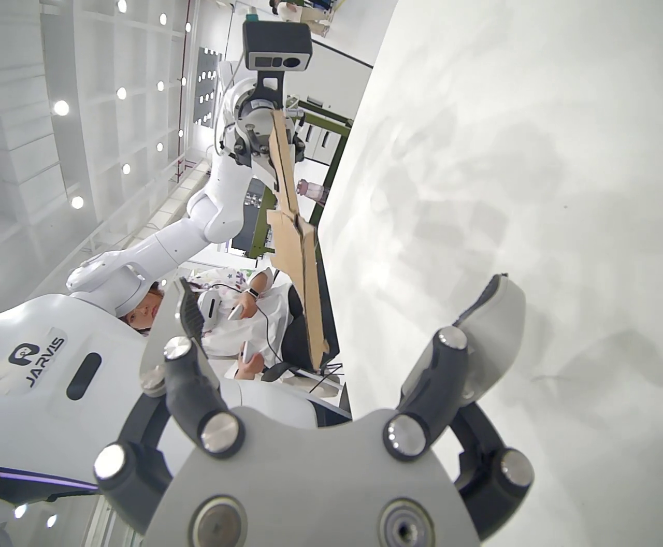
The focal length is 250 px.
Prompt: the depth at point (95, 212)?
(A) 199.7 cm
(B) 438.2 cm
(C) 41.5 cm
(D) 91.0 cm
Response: (B) 438.2 cm

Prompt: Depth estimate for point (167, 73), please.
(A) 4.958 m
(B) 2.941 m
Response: (A) 4.958 m

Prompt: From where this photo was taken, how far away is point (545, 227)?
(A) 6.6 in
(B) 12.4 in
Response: (A) 6.6 in

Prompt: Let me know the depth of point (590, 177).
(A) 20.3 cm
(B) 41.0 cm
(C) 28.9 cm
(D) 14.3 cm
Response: (D) 14.3 cm

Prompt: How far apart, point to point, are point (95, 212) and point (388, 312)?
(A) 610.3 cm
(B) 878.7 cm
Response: (A) 610.3 cm

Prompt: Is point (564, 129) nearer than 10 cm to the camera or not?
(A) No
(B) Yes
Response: (A) No

